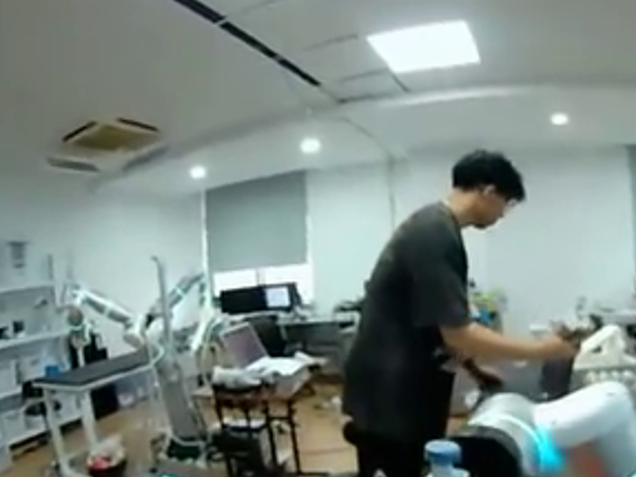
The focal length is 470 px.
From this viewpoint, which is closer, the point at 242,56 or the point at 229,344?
the point at 229,344

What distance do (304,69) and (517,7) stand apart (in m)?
1.451

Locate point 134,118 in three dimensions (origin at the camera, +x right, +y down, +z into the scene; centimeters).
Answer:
(-150.7, -101.3, 354.0)

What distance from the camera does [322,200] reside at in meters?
5.690

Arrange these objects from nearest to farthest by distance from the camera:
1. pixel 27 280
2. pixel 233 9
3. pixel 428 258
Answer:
pixel 428 258 → pixel 233 9 → pixel 27 280

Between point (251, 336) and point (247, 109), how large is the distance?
6.570 ft

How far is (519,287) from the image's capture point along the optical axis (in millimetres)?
4605

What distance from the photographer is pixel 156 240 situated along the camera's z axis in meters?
5.833

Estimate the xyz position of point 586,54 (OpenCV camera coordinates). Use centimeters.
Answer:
(167.7, -135.1, 264.9)

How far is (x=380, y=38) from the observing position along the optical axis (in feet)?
8.683

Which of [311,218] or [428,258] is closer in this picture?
[428,258]

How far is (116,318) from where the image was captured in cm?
252.1

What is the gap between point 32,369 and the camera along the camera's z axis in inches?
152.55

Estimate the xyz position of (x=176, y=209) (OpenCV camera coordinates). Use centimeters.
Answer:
(-194.8, -45.6, 627.3)

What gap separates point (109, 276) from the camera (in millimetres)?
5058

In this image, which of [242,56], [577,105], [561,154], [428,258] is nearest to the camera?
[428,258]

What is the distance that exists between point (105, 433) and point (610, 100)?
523.3 cm

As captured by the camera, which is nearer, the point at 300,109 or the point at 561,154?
the point at 300,109

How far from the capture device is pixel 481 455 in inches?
11.69

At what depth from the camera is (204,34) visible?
2459mm

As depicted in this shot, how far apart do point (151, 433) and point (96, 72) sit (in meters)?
2.635

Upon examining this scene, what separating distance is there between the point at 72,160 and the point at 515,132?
4271 millimetres

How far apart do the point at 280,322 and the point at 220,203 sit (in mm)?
1966
